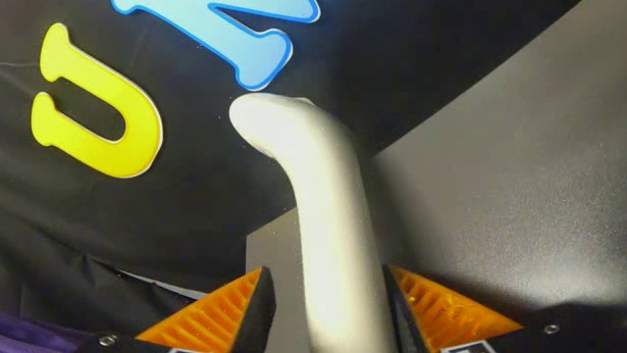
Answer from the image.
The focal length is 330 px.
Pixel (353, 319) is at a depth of 10.9 centimetres.
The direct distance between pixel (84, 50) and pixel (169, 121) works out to 20.7 centimetres.
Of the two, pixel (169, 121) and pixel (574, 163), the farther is pixel (169, 121).
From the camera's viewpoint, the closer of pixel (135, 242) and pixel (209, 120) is pixel (209, 120).
